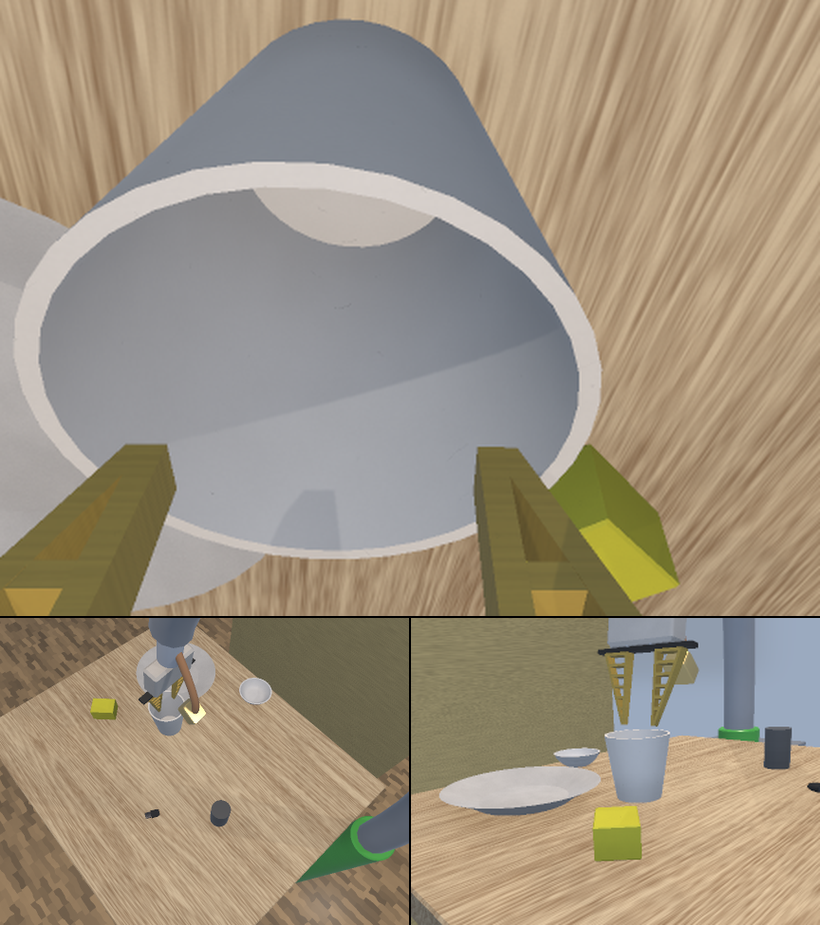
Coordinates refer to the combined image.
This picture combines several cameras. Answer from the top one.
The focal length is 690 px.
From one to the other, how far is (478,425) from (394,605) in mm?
210

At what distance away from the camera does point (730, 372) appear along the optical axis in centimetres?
20.5

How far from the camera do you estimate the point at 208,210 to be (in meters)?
0.141

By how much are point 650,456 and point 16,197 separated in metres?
0.202

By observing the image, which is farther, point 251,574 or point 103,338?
point 251,574

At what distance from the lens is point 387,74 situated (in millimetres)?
107

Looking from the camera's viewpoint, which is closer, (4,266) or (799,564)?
(4,266)

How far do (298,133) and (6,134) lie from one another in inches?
4.35

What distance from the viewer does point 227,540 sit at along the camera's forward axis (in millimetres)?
119

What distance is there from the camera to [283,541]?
12.1 centimetres

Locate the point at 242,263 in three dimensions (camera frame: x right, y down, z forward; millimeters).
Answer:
(-36, -9, 150)

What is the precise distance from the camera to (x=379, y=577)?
0.286 meters

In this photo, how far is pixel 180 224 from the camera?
0.425ft

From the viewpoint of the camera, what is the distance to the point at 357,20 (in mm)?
138

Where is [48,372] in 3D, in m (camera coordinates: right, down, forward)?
(-0.049, 0.009, 0.094)

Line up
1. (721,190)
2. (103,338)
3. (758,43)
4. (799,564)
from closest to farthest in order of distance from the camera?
(103,338), (758,43), (721,190), (799,564)

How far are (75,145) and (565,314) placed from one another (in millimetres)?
125
